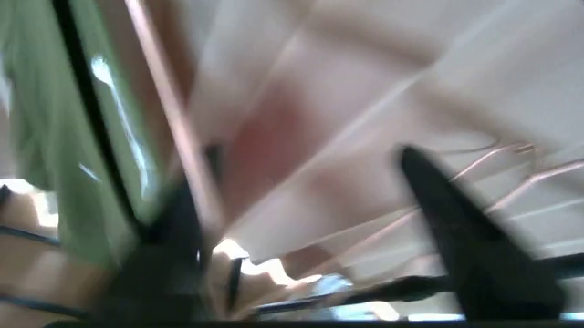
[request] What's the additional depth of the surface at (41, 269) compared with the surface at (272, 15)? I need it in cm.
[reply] 46.0
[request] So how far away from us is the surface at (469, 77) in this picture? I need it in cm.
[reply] 35.6
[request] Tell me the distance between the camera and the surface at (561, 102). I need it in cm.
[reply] 36.2
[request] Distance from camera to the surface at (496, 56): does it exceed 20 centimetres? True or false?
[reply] true
